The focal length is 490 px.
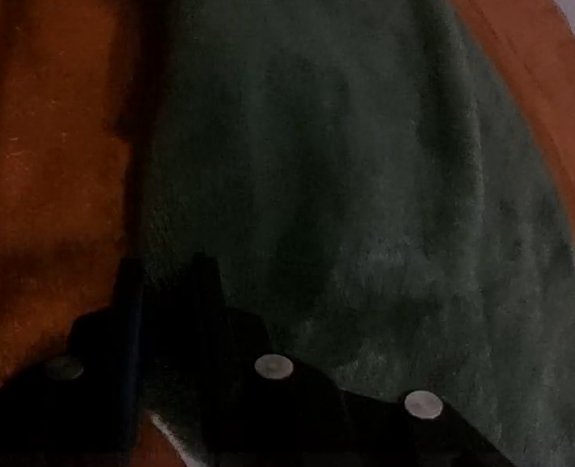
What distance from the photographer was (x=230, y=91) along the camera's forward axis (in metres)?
0.127

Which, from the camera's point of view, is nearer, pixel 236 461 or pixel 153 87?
pixel 236 461

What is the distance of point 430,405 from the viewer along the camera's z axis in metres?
0.075

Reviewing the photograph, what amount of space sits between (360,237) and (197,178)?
0.050 metres

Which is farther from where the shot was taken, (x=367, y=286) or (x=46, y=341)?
(x=367, y=286)

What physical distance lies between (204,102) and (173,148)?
1.6 cm

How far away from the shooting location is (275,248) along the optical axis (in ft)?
0.407

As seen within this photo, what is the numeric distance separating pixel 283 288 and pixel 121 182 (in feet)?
0.161

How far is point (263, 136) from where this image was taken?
0.129 m

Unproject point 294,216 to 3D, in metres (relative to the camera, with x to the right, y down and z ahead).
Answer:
(0.002, -0.004, 0.129)

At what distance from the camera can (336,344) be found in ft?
0.417

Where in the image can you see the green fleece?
[367, 151]

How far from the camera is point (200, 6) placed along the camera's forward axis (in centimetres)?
12.7

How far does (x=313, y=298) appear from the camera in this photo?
0.415 ft

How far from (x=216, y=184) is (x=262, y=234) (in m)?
0.017

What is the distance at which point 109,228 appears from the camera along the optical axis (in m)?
0.112

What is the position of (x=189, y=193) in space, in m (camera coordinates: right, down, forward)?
(-0.023, -0.009, 0.114)

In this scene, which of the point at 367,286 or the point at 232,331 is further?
the point at 367,286
